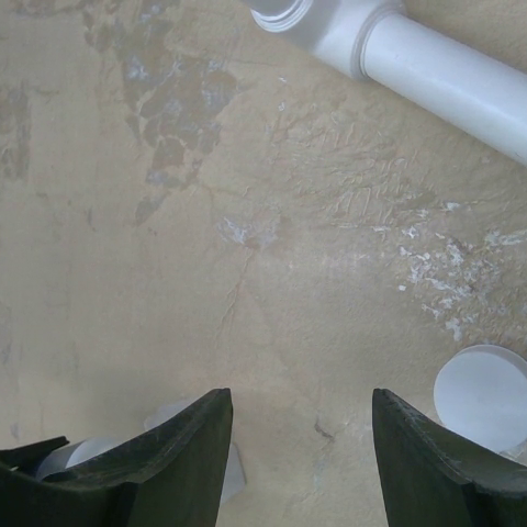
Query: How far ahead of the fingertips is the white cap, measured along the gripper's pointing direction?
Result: 1.8 centimeters
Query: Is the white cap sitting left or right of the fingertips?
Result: right
